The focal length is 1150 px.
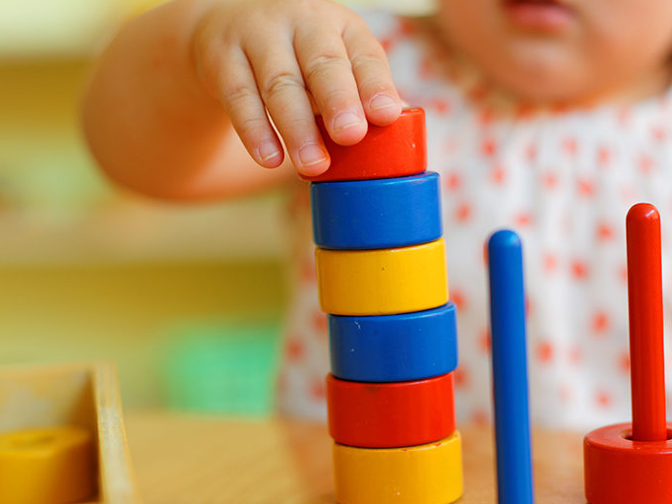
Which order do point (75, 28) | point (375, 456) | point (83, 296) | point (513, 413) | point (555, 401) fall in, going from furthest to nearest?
point (83, 296) > point (75, 28) > point (555, 401) > point (375, 456) > point (513, 413)

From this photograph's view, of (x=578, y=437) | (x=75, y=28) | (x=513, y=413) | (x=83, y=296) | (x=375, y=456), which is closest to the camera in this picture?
(x=513, y=413)

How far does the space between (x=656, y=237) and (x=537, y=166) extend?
49cm

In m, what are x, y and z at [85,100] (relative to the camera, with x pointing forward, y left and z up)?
(0.72, 0.16, 0.09)

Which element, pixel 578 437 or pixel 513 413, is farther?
pixel 578 437

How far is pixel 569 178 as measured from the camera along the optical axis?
92 centimetres

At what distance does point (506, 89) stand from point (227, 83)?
457mm

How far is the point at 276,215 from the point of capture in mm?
1936

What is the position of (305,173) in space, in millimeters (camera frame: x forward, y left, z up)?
(450, 12, 31)

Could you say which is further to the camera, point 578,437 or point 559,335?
point 559,335

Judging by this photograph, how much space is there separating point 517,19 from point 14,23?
1.44 meters

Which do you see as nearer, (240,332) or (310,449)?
(310,449)

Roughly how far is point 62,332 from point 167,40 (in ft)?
6.19

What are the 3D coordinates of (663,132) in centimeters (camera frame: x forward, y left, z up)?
(95, -27, 10)

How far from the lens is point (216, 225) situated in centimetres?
199

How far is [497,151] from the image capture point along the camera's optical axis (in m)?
0.92

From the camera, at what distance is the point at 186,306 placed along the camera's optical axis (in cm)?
233

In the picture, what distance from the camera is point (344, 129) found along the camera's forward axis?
43 centimetres

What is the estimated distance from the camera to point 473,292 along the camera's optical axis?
0.88m

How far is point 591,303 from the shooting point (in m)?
0.91

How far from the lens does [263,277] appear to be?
2.29m

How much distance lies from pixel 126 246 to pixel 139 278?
31 cm

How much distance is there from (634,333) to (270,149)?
0.16m
